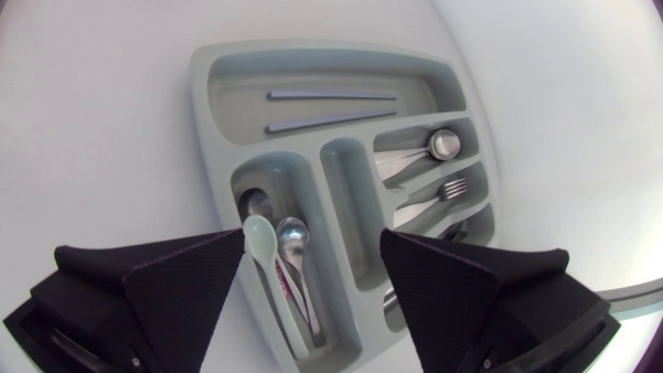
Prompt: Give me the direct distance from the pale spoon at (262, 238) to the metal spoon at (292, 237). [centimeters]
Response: about 2.4 centimeters

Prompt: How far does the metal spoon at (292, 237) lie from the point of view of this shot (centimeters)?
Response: about 18.9 centimeters

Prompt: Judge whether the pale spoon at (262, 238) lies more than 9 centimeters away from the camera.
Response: yes

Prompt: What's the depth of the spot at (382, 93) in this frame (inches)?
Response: about 11.4 inches

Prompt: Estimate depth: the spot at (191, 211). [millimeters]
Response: about 159 millimeters

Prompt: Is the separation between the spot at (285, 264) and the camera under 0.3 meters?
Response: yes

